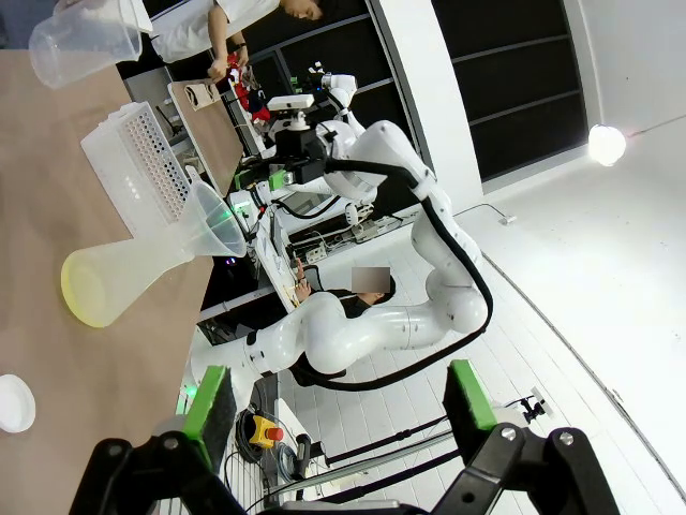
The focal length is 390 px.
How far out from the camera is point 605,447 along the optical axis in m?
1.999

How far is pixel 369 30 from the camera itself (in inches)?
161.85

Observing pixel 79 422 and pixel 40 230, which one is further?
pixel 40 230

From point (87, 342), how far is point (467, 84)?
5.132 meters

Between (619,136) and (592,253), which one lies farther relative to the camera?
(592,253)

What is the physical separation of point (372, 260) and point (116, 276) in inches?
176.89

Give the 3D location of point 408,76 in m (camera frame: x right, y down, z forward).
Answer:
(0.804, -2.247, 4.246)

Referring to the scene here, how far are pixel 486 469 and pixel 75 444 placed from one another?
402 millimetres

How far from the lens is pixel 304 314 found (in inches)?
36.02

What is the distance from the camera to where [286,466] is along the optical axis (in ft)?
3.366

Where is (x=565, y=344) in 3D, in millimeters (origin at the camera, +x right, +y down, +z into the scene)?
(1866, 675, 2824)

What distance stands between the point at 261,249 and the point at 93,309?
1615 mm

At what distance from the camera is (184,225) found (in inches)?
15.85

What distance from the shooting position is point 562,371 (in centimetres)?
265.6

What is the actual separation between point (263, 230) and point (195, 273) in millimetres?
1429

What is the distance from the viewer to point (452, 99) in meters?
4.463

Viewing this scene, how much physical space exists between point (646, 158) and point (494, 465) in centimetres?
605.6

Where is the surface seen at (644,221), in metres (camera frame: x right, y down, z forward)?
(3.476, -0.487, 3.472)

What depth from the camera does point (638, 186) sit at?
13.076ft

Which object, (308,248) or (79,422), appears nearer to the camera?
(79,422)

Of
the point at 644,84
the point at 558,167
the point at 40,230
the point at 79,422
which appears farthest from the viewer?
the point at 558,167

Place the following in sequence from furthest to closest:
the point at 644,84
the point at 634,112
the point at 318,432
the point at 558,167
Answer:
the point at 558,167 > the point at 634,112 > the point at 644,84 > the point at 318,432

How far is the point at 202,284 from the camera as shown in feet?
2.730
